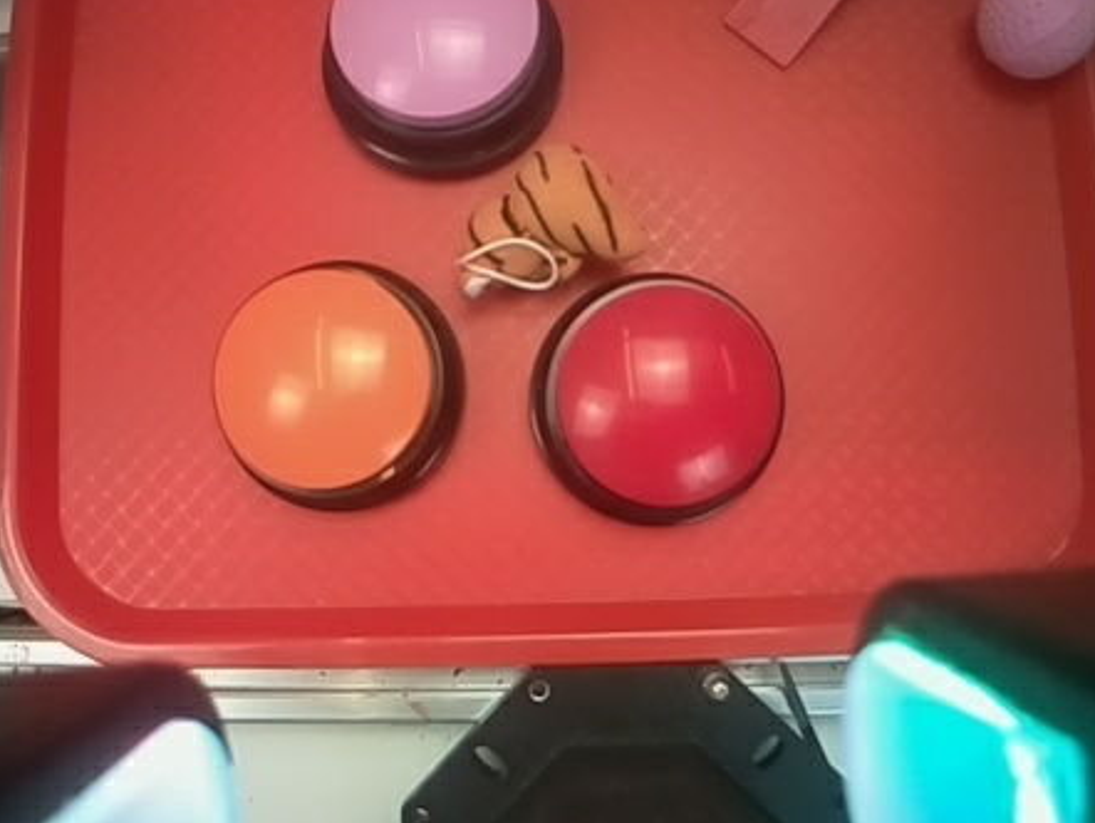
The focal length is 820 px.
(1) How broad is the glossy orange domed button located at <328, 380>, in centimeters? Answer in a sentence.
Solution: In reality, the glossy orange domed button located at <328, 380> is 7.9 cm wide.
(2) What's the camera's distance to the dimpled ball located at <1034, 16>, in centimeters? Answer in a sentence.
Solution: The dimpled ball located at <1034, 16> sits 27.5 cm from the camera.
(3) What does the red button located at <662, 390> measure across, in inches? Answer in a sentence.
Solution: To grasp the red button located at <662, 390>, the gripper must open about 3.3 in.
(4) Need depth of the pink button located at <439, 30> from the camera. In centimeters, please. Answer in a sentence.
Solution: Along the camera's viewing axis, the pink button located at <439, 30> is 27.1 cm out.
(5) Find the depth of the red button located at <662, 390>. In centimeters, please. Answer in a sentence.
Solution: The estimated depth of the red button located at <662, 390> from the camera is 26.3 cm.
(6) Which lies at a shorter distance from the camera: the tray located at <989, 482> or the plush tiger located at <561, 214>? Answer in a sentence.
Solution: In the comparison between the tray located at <989, 482> and the plush tiger located at <561, 214>, the closer to the camera is the plush tiger.
